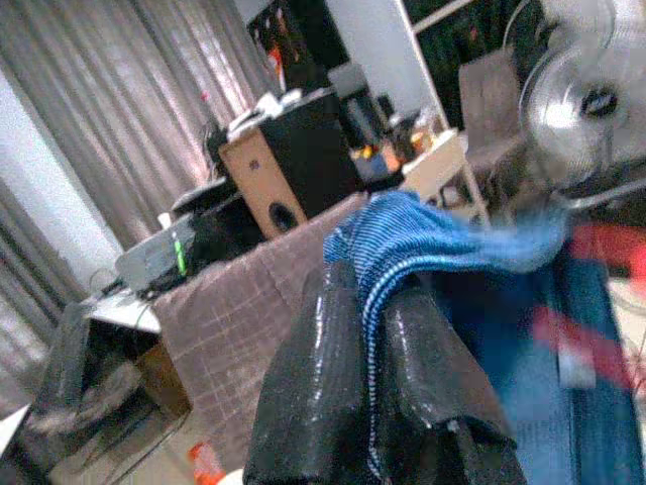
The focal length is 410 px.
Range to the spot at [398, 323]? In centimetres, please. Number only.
6.8
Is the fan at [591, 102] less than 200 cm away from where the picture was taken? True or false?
true
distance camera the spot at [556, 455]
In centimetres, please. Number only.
14.1
